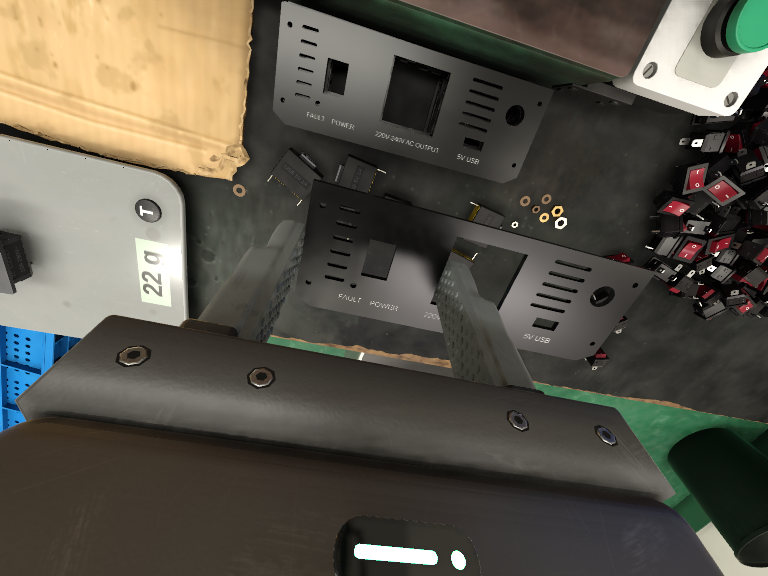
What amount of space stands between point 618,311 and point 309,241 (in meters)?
0.161

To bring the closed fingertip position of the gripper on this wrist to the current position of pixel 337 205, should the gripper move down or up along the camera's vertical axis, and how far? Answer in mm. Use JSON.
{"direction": "up", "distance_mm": 22}

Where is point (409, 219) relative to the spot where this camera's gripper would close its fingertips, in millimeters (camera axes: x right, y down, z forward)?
(16, -17, -11)

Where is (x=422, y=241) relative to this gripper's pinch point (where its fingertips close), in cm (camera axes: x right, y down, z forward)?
(2.2, -0.8, -0.6)

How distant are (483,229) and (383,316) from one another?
0.064 metres

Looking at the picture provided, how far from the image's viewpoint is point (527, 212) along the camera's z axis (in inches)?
10.86

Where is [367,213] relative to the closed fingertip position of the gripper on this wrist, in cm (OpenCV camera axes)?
(-0.2, -1.9, -1.3)

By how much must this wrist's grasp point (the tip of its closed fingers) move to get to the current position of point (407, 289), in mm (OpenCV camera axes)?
(16, 14, 6)

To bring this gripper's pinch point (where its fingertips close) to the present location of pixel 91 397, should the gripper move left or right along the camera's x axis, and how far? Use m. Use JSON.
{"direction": "left", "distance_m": 0.038}

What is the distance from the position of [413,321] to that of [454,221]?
0.181 ft

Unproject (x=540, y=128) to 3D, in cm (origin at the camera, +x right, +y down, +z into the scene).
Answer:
(11.8, -12.0, 24.5)

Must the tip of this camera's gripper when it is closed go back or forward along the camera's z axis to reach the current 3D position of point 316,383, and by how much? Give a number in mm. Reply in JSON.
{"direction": "back", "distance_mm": 93}

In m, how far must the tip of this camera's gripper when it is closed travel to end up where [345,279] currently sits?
0.017

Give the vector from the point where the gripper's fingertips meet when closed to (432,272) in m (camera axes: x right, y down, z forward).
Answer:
(0.028, 0.006, 0.002)

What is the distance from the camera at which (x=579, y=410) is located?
0.073 m

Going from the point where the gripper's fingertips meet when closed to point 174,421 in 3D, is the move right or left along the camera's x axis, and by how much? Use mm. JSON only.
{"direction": "left", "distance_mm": 26}

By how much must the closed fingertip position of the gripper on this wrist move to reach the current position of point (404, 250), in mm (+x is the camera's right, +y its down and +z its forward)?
(14, -4, -4)

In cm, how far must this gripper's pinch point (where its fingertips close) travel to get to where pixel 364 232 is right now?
1.5

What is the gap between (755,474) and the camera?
1.387 metres

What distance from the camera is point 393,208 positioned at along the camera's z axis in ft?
0.455
